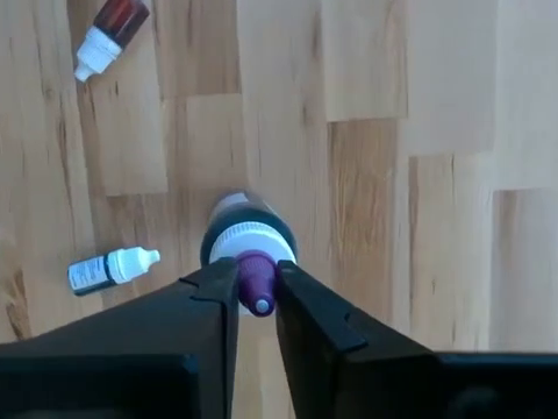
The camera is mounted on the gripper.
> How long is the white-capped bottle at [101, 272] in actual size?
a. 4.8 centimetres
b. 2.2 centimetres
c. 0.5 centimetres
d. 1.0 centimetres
a
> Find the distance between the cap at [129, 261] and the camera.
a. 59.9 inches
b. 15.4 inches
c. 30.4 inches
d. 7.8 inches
d
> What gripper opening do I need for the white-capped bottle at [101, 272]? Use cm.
1.7 centimetres.
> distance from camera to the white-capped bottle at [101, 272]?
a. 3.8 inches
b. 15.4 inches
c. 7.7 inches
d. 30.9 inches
c
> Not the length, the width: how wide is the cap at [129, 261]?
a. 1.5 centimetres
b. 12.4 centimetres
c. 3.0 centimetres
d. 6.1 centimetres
a
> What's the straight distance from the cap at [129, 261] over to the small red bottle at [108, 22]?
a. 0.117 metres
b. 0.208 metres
a
